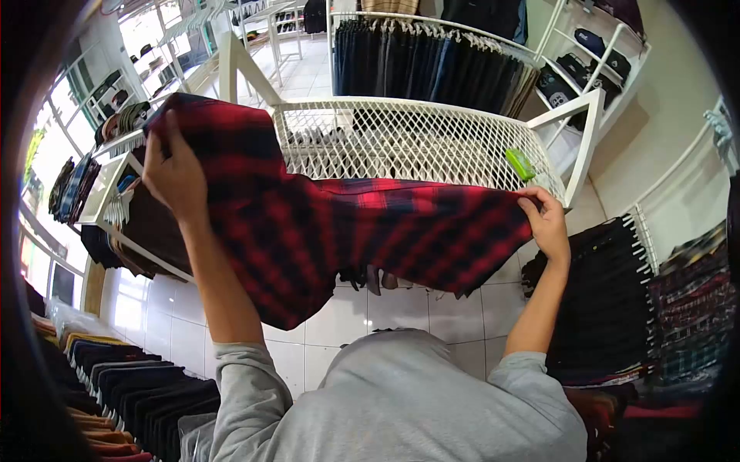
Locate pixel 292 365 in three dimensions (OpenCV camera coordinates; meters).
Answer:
(-0.572, 0.853, 1.231)

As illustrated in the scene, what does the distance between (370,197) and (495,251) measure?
327mm

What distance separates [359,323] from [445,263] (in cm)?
103.4

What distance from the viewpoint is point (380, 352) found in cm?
36.5

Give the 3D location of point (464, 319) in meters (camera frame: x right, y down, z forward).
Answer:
(0.552, 0.621, 1.482)

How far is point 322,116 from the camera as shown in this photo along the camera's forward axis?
0.649 meters

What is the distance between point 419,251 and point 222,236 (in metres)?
0.469

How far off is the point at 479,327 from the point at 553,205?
55.52 inches

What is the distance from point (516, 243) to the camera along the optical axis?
453 millimetres

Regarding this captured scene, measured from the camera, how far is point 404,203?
33.2 cm

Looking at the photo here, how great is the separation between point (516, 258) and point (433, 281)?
133.0 cm

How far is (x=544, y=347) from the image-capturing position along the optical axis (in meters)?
0.312

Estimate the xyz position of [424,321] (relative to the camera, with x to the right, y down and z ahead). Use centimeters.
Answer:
(26.9, 60.1, 144.9)

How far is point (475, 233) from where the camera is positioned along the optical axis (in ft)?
1.502

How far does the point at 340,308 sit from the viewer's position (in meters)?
1.428

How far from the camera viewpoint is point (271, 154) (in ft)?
0.826

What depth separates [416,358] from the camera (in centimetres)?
32.5
